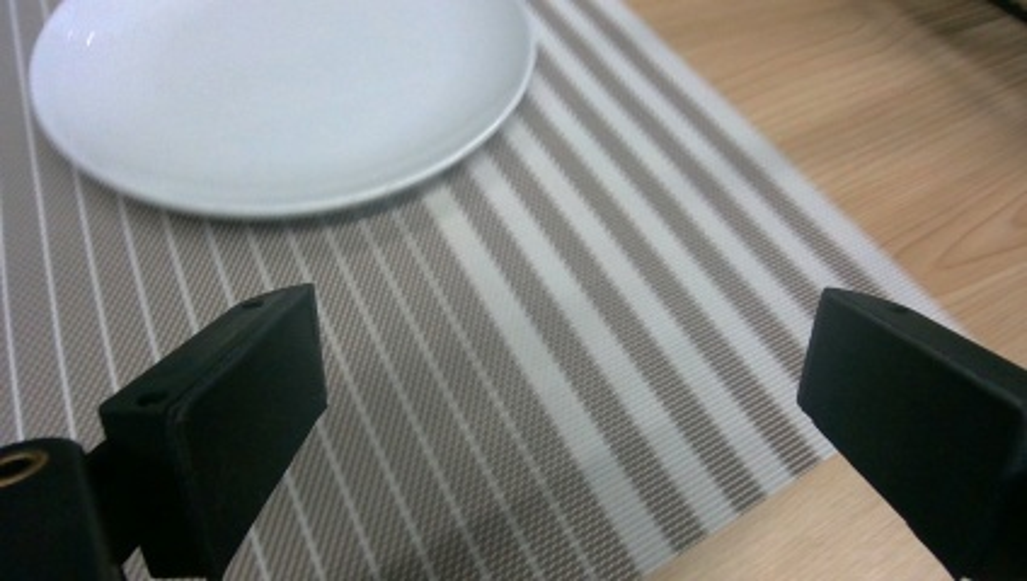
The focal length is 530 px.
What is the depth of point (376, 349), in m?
0.171
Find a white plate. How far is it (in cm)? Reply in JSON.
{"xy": [277, 102], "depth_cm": 22.2}
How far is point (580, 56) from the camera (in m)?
0.257
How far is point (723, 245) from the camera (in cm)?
20.3
